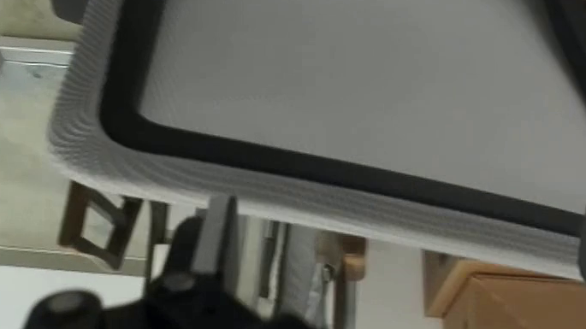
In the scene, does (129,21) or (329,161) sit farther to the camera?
(129,21)

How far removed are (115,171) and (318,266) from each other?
3.402 feet

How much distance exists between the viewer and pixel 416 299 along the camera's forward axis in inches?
56.50

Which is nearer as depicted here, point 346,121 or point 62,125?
point 62,125

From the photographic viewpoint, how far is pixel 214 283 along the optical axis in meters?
0.117

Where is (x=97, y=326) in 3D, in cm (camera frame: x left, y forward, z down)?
(3.1, 10.2, 2.6)

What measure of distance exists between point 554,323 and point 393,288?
1.403 ft

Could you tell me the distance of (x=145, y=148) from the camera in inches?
11.66

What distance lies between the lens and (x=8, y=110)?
6.934 feet

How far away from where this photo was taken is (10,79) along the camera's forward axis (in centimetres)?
196.8

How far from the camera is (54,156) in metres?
0.301

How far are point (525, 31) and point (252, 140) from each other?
290 millimetres

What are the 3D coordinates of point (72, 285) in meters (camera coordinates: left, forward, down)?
(1.027, 2.934, 0.565)

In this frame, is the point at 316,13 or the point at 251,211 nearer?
the point at 251,211

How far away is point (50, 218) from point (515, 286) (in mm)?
2230

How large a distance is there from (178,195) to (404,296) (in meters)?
1.233

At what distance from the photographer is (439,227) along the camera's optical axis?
0.290 m

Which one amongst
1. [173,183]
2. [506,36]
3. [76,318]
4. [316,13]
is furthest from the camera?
[506,36]

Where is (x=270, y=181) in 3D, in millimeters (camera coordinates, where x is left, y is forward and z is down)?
(10, 289, 8)

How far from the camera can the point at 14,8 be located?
1.750 metres

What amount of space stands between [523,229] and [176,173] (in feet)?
0.542

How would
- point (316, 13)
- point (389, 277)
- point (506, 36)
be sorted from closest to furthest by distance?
point (316, 13) → point (506, 36) → point (389, 277)

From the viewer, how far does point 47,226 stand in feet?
9.409
